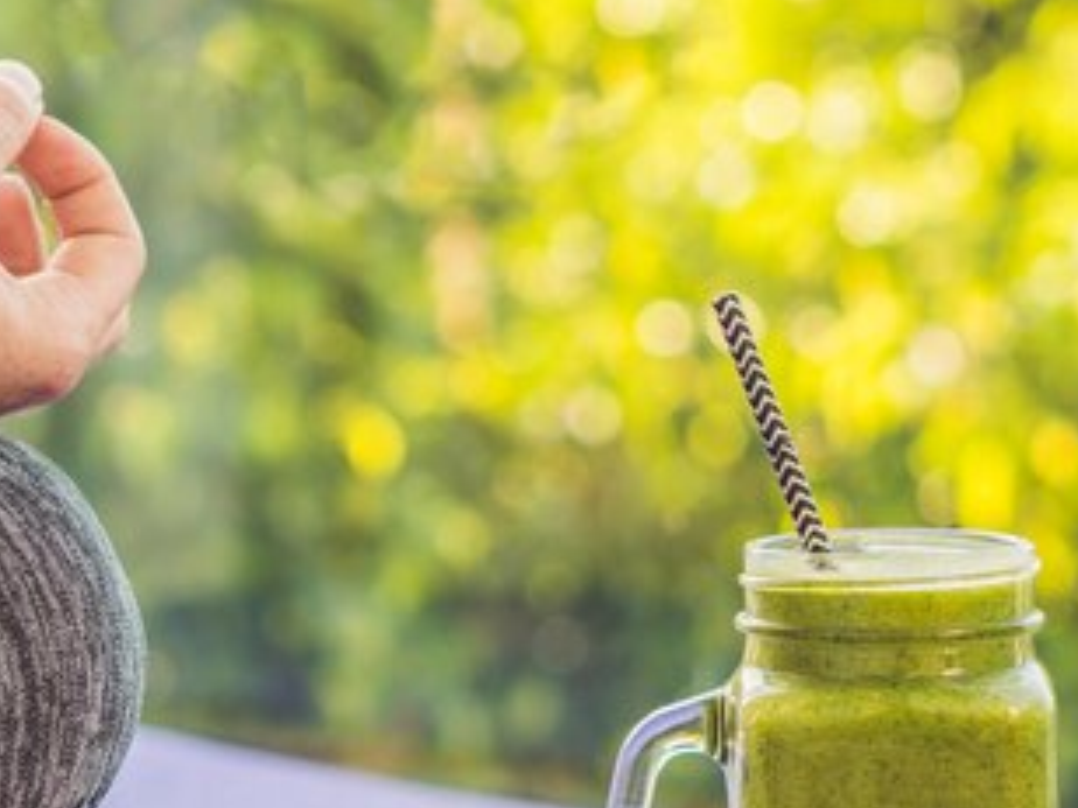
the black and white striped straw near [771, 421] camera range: 1151 mm
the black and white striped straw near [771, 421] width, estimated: 6 mm
